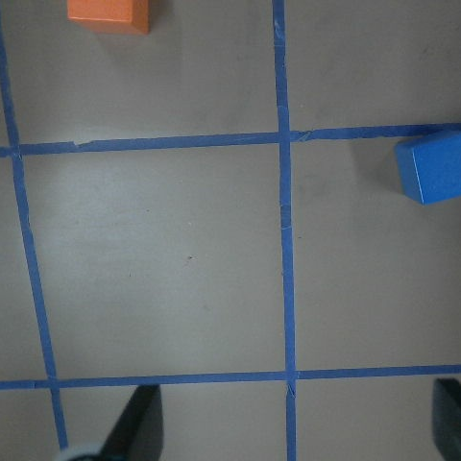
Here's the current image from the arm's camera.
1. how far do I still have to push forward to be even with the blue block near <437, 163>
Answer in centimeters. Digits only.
20.5
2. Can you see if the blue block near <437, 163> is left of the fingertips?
Nope
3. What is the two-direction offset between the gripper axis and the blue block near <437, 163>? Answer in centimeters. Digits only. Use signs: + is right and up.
(12.7, 8.9)
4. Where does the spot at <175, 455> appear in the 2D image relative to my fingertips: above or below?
Below
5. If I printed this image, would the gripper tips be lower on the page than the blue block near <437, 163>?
Yep
